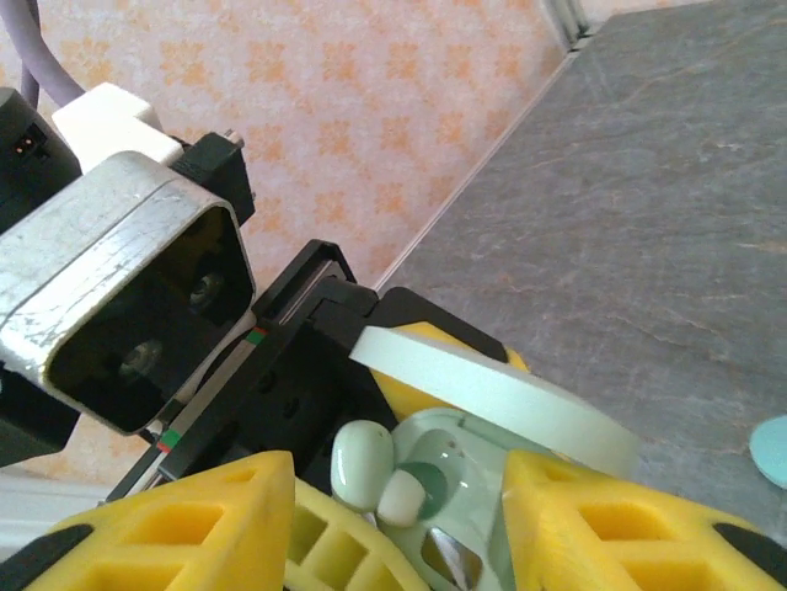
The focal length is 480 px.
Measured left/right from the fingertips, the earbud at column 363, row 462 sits 0.9 cm to the left.
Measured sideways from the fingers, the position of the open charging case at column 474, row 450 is 1.7 cm to the right.
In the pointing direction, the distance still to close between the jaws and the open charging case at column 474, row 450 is 1.3 cm.
